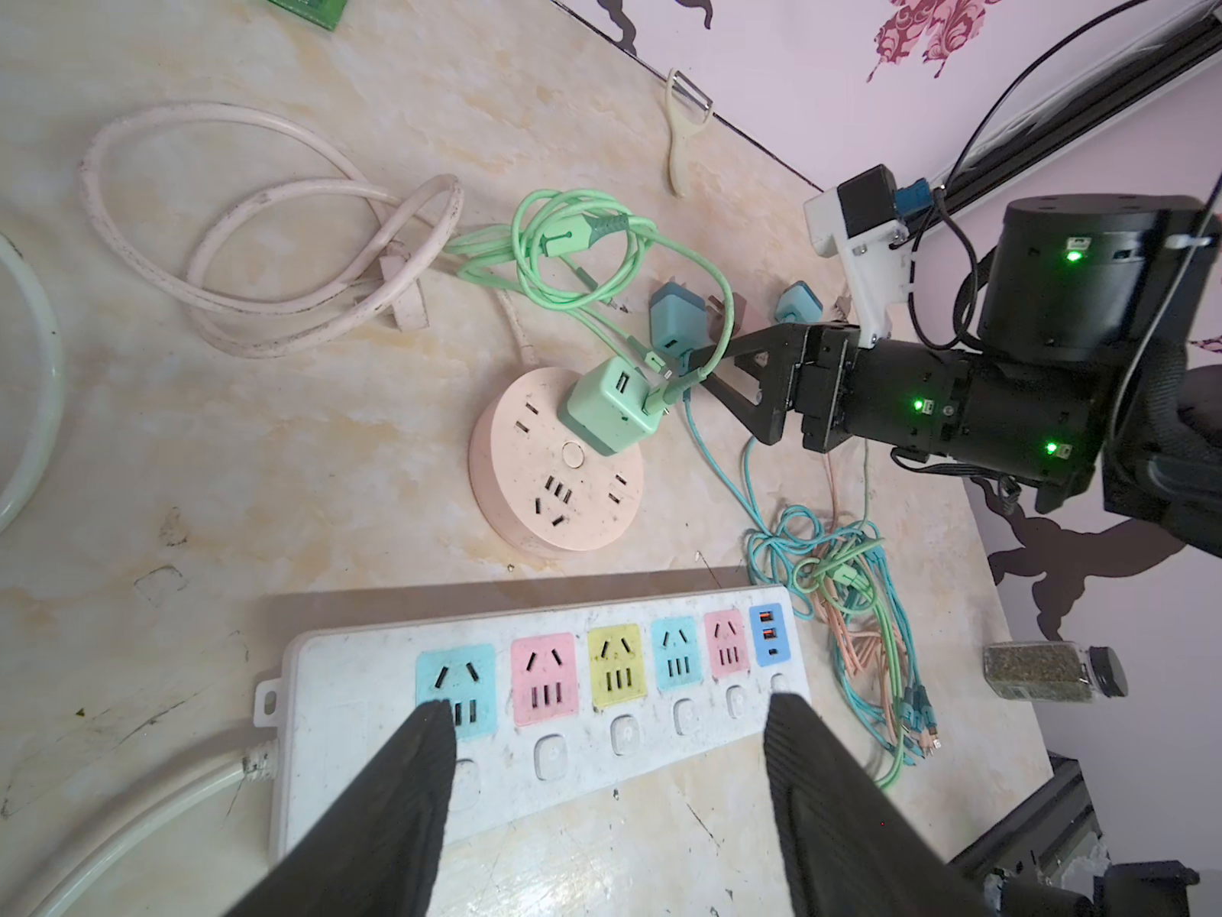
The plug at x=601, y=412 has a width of 0.04 m.
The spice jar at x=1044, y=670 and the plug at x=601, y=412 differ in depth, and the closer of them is the plug.
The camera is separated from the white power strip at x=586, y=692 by 0.25 m.
